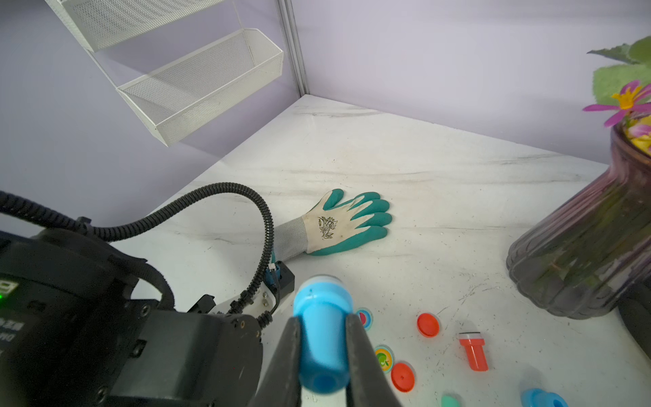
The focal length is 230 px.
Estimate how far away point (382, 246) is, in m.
0.383
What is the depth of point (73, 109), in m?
0.428
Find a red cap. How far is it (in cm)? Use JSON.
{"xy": [403, 378], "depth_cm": 27.1}
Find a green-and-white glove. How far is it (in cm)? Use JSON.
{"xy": [335, 228], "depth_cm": 41.2}
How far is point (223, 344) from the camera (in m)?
0.127
